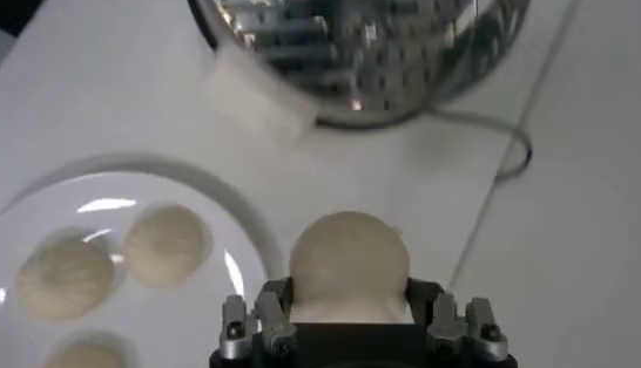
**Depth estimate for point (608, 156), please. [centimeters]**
56.1 cm.

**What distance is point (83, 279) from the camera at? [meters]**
Roughly 0.433 m.

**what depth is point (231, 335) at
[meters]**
Depth: 0.147 m.

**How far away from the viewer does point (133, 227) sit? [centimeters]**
Looks like 44.7 cm.

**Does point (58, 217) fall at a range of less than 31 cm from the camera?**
nope

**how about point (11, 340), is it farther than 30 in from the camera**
nope

